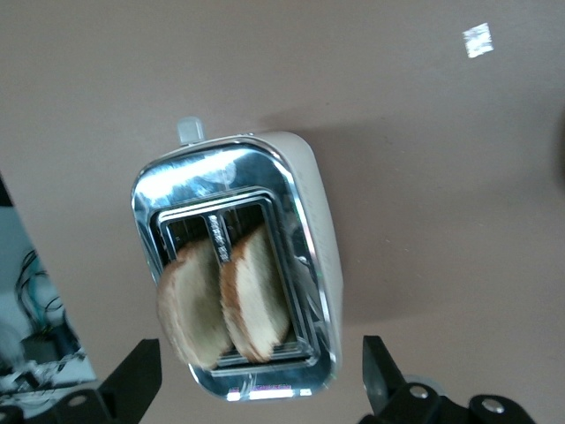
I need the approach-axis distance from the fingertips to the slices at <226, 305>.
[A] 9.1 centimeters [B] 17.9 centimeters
[A]
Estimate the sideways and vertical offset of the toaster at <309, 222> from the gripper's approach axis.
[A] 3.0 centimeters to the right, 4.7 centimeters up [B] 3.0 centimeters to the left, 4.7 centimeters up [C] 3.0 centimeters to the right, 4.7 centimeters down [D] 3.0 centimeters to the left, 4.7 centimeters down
[A]
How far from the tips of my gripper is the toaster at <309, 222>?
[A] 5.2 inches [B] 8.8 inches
[A]
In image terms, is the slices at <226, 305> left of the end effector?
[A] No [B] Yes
[B]
